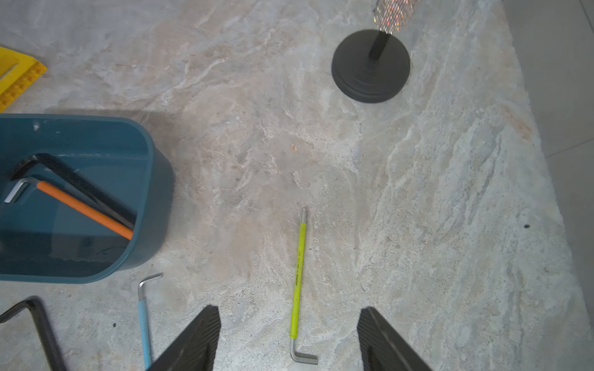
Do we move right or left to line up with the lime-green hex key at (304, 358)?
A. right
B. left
A
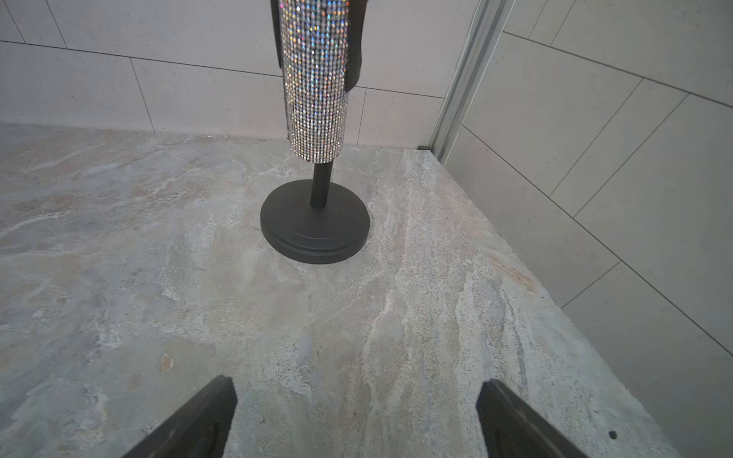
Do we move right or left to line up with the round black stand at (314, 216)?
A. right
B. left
B
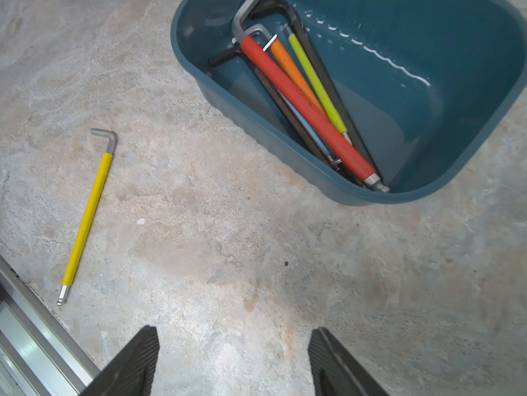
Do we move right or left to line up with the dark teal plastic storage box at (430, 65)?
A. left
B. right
B
